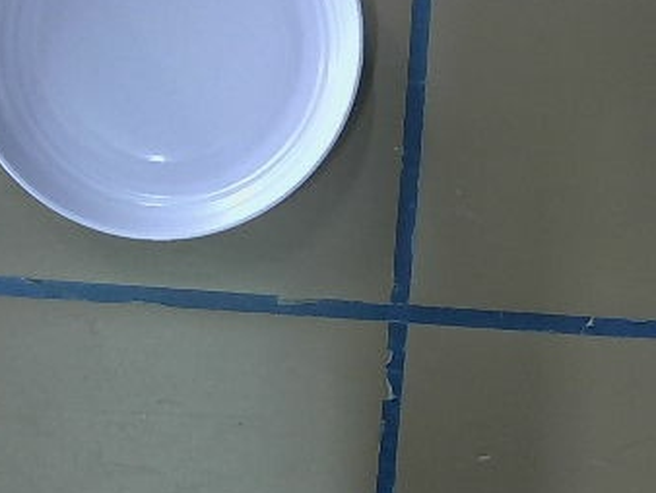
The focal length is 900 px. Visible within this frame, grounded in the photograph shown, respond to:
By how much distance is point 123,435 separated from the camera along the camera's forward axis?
0.483 metres

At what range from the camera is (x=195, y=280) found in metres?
0.479

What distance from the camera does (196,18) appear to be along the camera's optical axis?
0.470 m

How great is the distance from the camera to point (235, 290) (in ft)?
1.572

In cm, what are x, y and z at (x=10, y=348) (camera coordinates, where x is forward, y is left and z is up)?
(48.2, 16.8, -5.4)

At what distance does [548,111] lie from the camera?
0.473m

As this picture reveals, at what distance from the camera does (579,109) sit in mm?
473

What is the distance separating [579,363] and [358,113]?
0.178m

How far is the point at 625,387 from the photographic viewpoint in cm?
47.9

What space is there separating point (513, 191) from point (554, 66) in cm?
6.9

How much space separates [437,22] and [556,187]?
107mm

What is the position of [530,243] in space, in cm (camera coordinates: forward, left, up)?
(47.7, -10.8, 0.2)

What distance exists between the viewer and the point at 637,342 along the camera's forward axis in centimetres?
47.8

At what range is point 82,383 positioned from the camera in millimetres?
482

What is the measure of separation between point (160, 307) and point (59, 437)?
0.088 m

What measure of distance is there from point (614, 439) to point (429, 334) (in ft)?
0.375

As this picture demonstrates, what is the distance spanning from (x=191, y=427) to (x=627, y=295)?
0.798 feet

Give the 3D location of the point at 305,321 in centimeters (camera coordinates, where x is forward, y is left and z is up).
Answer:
(47.9, 1.2, -4.0)
